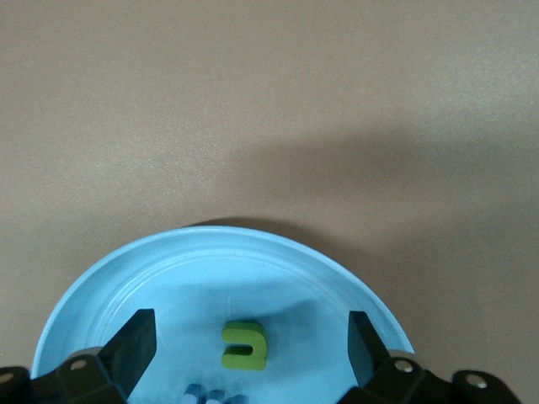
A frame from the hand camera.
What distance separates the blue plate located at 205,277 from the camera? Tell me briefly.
Somewhere near 6.9 in.

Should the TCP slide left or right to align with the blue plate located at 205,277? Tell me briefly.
Left!

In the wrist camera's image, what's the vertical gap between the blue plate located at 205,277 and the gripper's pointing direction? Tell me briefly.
0.9 in up in the tool frame.

